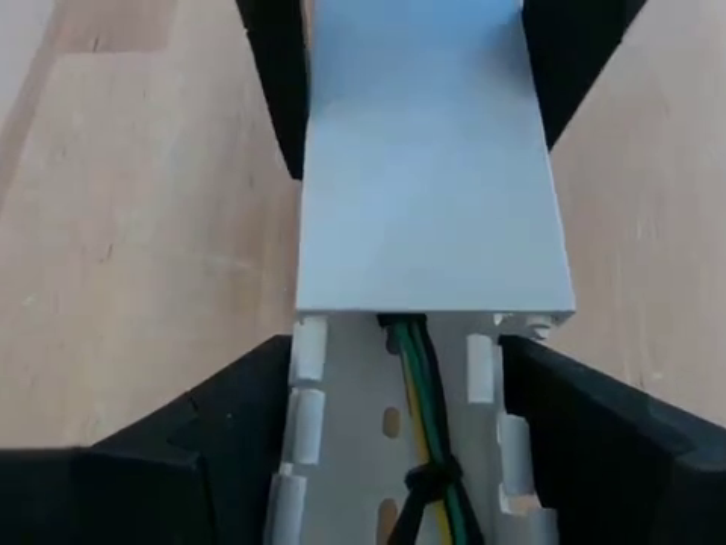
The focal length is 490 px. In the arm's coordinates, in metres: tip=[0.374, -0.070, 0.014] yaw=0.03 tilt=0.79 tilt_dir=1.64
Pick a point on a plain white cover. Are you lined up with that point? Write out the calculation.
Plain white cover: pixel (434, 167)
Where the gripper would land, going straight down: (385, 363)
Offset right in the image ≈ 0.009 m
Offset up in the image ≈ 0.026 m
Image right, in the arm's axes = (cos(yaw), sin(yaw)) = (cos(0.03), sin(0.03)) = (1.000, 0.030)
Image up, in the arm's axes = (-sin(yaw), cos(yaw)) = (-0.030, 1.000)
Move = offset right × image right + offset up × image up = 0.009 × (1.000, 0.030) + 0.026 × (-0.030, 1.000) = (0.008, 0.026) m
New position = tip + move = (0.374, -0.070) + (0.008, 0.026) = (0.382, -0.044) m
Distance to move = √(0.008² + 0.026²) = 0.027 m
Lined up (within 0.02 m)? 0.027 ≥ 0.02, so no
